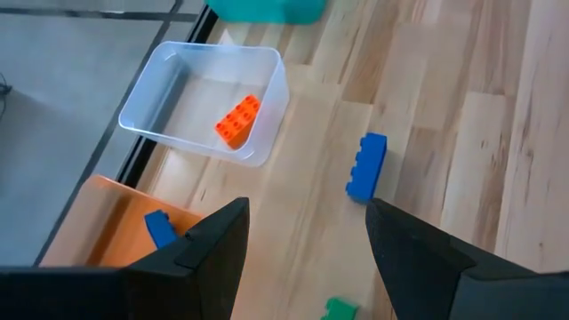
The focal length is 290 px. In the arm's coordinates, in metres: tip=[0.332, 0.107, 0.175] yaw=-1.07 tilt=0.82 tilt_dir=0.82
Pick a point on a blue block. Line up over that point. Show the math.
Blue block: at (366, 166)
Going straight down, the gripper lands at: (362, 258)
Error right in the image: about 0.016 m
Error up in the image: about 0.079 m
Image right, in the arm's axes = (cos(yaw), sin(yaw)) = (cos(-1.07), sin(-1.07)) = (0.480, -0.877)
Image up, in the arm's axes = (-sin(yaw), cos(yaw)) = (0.877, 0.480)
Move = error right * image right + error up * image up = 0.016 * (0.480, -0.877) + 0.079 * (0.877, 0.480) = (0.077, 0.024) m
Goal = tip + move = (0.332, 0.107) + (0.077, 0.024) = (0.409, 0.131) m
Length of the move = sqrt(0.077^2 + 0.024^2) = 0.081 m
Lined up before the move (within 0.02 m)? 0.081 >= 0.02, so no
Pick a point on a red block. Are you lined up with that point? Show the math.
Red block: at (237, 120)
Going straight down, the gripper lands at: (362, 258)
Error right in the image: about -0.127 m
Error up in the image: about 0.160 m
Image right, in the arm's axes = (cos(yaw), sin(yaw)) = (cos(-1.07), sin(-1.07)) = (0.480, -0.877)
Image up, in the arm's axes = (-sin(yaw), cos(yaw)) = (0.877, 0.480)
Move = error right * image right + error up * image up = -0.127 * (0.480, -0.877) + 0.160 * (0.877, 0.480) = (0.079, 0.188) m
Goal = tip + move = (0.332, 0.107) + (0.079, 0.188) = (0.411, 0.295) m
Length of the move = sqrt(0.079^2 + 0.188^2) = 0.204 m
Lined up (within 0.02 m)? 0.204 >= 0.02, so no
